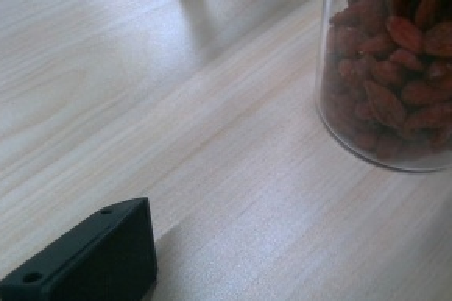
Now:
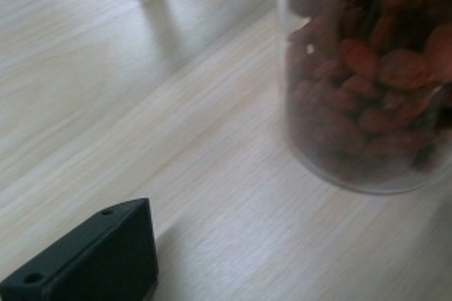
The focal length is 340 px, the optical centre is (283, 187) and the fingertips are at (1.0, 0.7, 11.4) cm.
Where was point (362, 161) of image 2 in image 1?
[399, 137]
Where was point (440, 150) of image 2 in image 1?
out of view
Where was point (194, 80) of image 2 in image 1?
[232, 65]
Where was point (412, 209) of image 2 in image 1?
[442, 189]
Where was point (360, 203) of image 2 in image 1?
[395, 181]
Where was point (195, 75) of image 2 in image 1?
[233, 61]
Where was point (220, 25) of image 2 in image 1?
[256, 16]
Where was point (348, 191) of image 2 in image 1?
[383, 168]
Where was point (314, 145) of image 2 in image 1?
[353, 122]
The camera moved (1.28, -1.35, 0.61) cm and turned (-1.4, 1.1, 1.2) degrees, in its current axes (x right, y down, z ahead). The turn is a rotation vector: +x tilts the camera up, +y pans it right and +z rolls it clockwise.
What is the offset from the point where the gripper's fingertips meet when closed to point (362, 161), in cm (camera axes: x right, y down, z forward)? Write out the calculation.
Same point in image 1: (399, 137)
Lens distortion: small
Corrected for the turn = (399, 137) rotated by (1.4, -1.1, -1.2) degrees = (391, 126)
Shift in y = 126 − 161 = -35 px
Pixels from centre = 126 − 187 = -61 px
Depth = (focal length × move down − pixels from centre × move ahead) ÷ shift = (340 × (-1.35) − (-61) × 0.61) ÷ (-35) = (-459 − (-37.21)) ÷ (-35) = -421.79 ÷ (-35) = 12.1 cm
Right of the camera = (x − centre x) × depth ÷ focal length = (362 − 283) × 12.1 ÷ 340 = 2.8 cm
Down from the camera = (y − centre y) × depth ÷ focal length = (161 − 187) × 12.1 ÷ 340 = -0.9 cm
Offset = (right, down, depth) − fingertips = (2.8, -0.9, 12.1) − (1.0, 0.7, 11.4) = (1.8, -1.6, 0.7) cm
If I closed now, would that point be between the fingertips? maybe
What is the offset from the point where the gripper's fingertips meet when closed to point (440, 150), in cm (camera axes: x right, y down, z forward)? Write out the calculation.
Same point in image 1: out of view, so can't triangulate
Depth by eye ≈ 11.9 cm
Right of the camera = (x − centre x) × depth ÷ focal length = (440 − 283) × 11.9 ÷ 340 = 5.5 cm
Down from the camera = (y − centre y) × depth ÷ focal length = (150 − 187) × 11.9 ÷ 340 = -1.3 cm
Offset = (right, down, depth) − fingertips = (5.5, -1.3, 11.9) − (1.0, 0.7, 11.4) = (4.5, -2.0, 0.5) cm
If I closed now, would that point be between the fingertips? maybe
